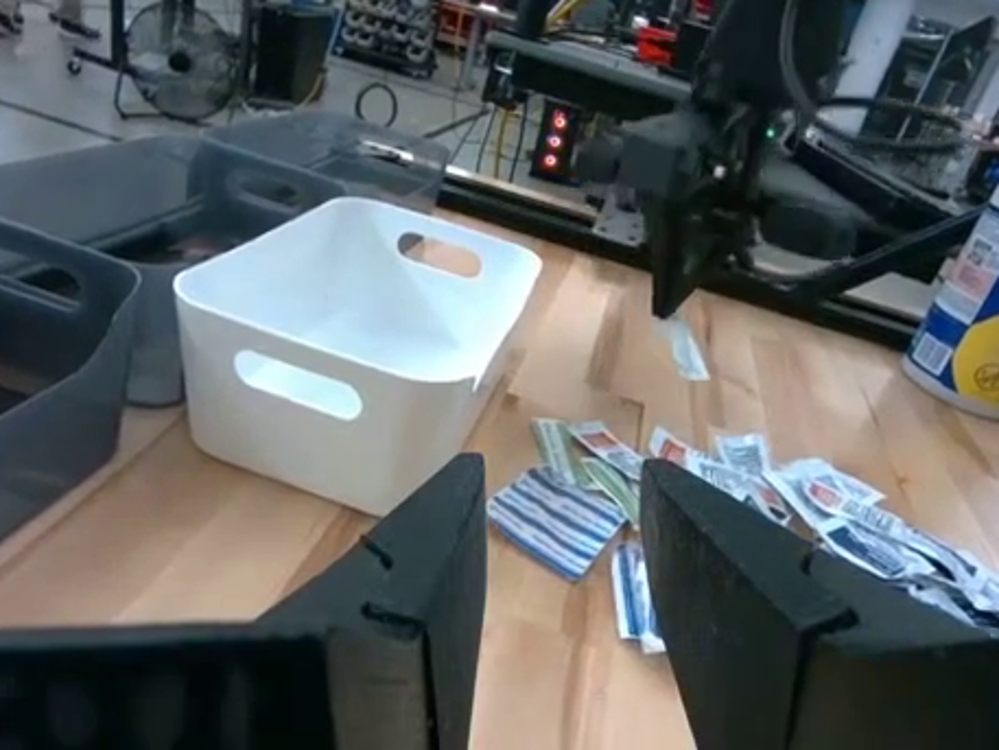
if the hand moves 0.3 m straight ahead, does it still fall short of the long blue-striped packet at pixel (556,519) no
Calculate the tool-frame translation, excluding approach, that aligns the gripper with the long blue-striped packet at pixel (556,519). right: 0.014 m, down: 0.141 m
